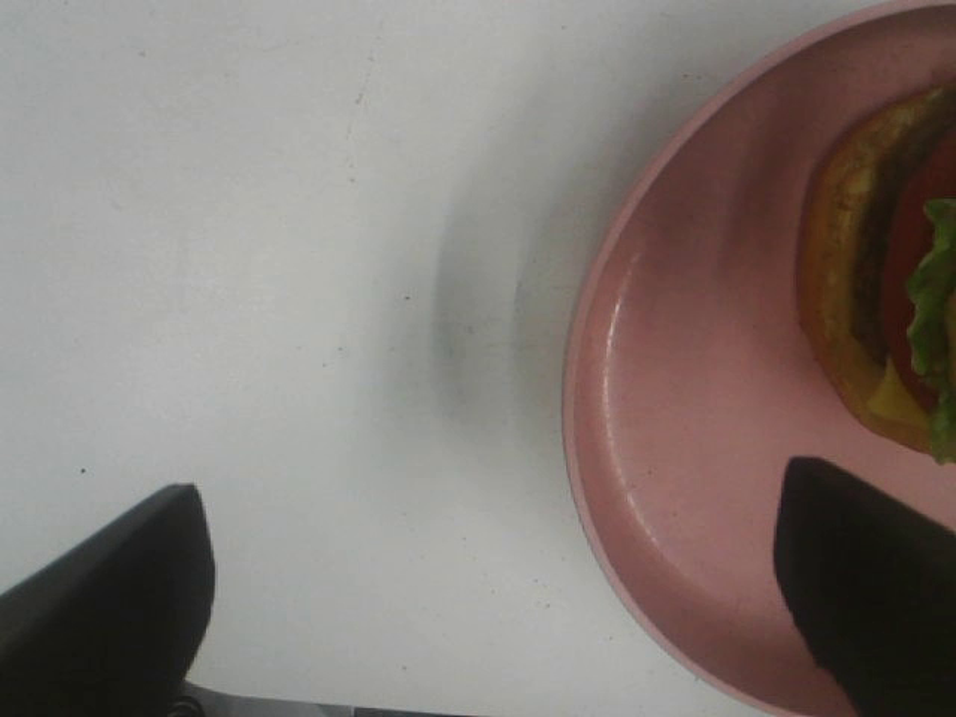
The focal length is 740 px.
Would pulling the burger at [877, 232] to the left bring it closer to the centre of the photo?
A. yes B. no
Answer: A
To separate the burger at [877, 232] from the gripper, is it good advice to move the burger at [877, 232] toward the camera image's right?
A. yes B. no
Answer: A
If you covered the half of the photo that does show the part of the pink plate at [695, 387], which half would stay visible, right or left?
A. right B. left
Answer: B
